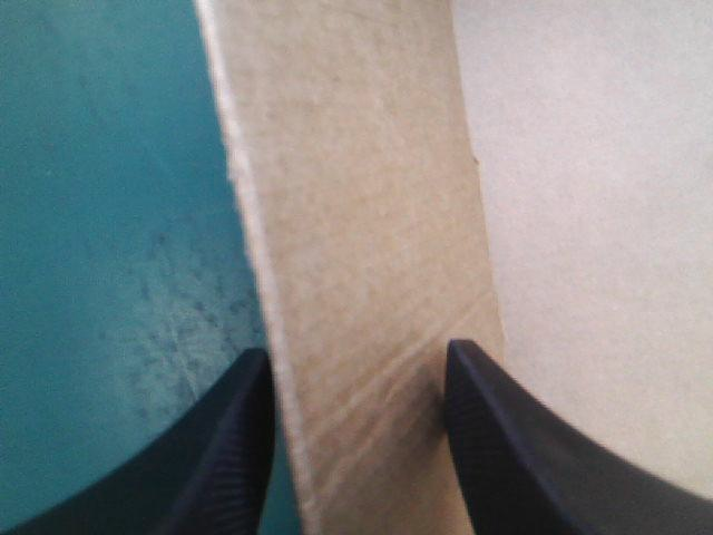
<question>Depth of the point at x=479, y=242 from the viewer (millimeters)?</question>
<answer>170 millimeters</answer>
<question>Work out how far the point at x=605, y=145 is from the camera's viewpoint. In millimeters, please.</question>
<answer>169 millimeters</answer>
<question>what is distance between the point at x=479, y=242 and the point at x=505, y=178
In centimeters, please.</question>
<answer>2.2 centimeters</answer>
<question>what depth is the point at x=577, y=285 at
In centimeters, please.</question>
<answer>17.4 centimeters</answer>
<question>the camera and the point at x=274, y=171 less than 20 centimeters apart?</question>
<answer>Yes</answer>
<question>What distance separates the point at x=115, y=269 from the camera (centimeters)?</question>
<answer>20.0 centimeters</answer>
